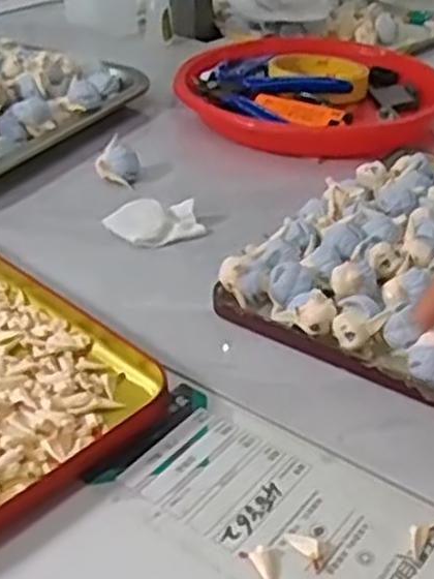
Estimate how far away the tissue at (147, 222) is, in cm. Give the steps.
Opposite edges: (102, 224), (203, 224)
Real size ≈ 6.1 cm
Size in pixels = 203 − 102 = 101 px
Focal length ≈ 780 px
Distance = focal length × real size ÷ size in pixels = 780 × 6.1 ÷ 101 = 47.1 cm
